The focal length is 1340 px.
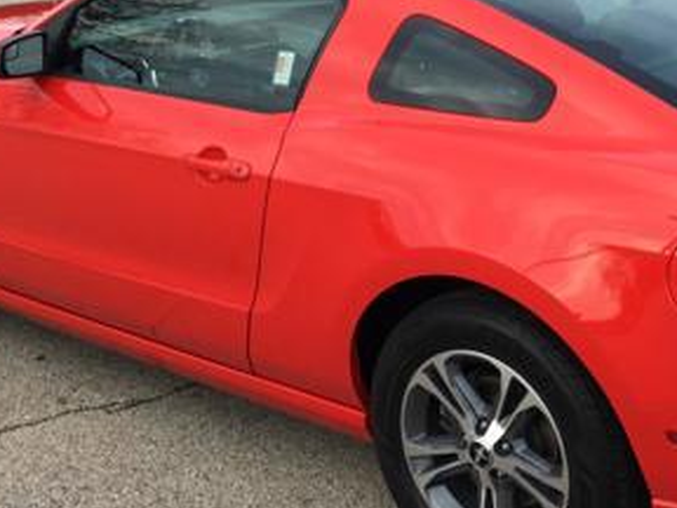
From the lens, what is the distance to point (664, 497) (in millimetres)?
2616

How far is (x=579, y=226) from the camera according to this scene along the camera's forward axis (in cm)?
260

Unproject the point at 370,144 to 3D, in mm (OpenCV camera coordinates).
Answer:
(71, -246, 3016)

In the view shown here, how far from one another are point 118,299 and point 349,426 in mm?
820

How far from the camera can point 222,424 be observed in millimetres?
3922

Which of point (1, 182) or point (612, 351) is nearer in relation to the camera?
point (612, 351)

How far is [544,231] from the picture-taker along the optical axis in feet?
8.68

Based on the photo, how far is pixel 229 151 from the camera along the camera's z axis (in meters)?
3.30

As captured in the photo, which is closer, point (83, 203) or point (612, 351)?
point (612, 351)

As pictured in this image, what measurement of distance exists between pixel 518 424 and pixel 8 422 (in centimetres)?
175

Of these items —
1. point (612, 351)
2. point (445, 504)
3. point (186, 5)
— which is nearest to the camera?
point (612, 351)

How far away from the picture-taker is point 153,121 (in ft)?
11.5

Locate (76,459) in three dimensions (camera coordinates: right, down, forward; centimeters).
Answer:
(-70, 55, 375)

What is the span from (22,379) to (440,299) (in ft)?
6.03

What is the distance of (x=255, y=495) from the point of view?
3517 millimetres

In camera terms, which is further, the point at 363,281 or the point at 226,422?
the point at 226,422

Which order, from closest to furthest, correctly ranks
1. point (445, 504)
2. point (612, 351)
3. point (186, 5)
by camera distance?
point (612, 351), point (445, 504), point (186, 5)

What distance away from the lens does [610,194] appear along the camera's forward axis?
8.48 feet

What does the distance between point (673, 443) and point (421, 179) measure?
0.78m

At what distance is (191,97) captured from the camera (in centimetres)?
349

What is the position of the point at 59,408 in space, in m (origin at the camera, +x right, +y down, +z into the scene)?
(-0.81, 0.45, 4.07)

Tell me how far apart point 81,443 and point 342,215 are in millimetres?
1244

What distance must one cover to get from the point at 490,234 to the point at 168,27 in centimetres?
135
